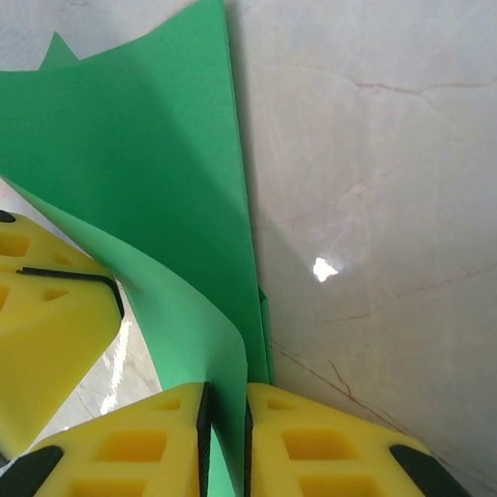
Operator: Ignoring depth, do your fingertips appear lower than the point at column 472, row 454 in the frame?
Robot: No.
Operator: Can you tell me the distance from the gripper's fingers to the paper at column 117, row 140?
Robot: 7 cm, roughly.
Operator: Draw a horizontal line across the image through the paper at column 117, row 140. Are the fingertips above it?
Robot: No.
